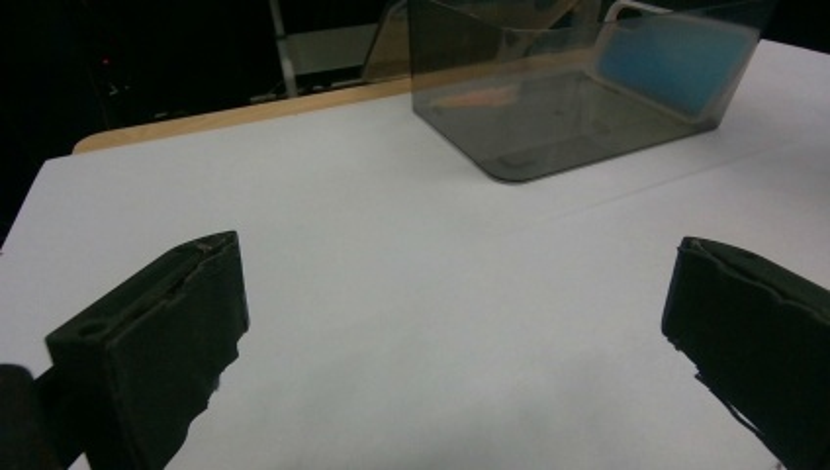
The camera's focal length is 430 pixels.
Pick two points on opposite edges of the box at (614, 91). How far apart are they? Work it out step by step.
Real size ≈ 25.3 cm
Opposite edges: (414, 91), (733, 91)
Apparent size = 733 - 414 = 319 px
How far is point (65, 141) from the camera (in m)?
1.101
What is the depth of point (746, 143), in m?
0.335
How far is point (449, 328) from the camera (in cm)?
20.0
